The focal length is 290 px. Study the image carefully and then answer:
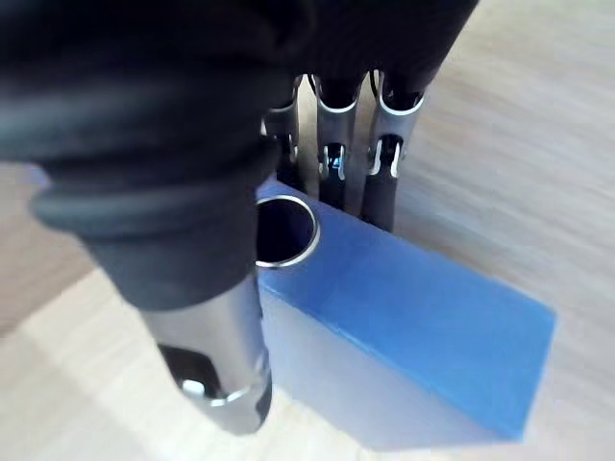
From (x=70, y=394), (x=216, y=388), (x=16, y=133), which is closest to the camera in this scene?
(x=16, y=133)

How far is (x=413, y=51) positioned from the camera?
0.066 meters

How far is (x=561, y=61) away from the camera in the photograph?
8.5cm

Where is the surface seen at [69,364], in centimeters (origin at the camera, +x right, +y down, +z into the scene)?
(-22.2, 12.0, 28.2)

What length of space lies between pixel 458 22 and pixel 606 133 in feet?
0.209

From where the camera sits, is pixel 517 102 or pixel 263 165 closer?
pixel 263 165

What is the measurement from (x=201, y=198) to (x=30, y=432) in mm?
346

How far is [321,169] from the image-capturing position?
0.435ft

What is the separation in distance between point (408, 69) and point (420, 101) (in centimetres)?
3.6

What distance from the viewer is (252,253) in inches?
2.24

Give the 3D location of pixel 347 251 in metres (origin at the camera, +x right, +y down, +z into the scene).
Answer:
(0.016, 0.003, 0.092)

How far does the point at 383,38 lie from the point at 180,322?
0.231 ft

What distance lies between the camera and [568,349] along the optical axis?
123 mm

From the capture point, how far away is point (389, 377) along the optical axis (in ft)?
0.273

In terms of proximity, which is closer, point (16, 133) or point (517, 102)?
point (16, 133)

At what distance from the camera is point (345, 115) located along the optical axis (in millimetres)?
114

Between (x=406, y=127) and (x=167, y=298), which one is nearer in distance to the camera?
(x=167, y=298)

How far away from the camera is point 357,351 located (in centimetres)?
8.2

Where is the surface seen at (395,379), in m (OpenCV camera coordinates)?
(0.027, 0.039, 0.082)

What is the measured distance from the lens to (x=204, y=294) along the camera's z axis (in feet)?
0.163

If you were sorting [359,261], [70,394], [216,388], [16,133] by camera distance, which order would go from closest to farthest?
[16,133] < [216,388] < [359,261] < [70,394]

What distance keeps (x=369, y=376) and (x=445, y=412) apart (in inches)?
0.88
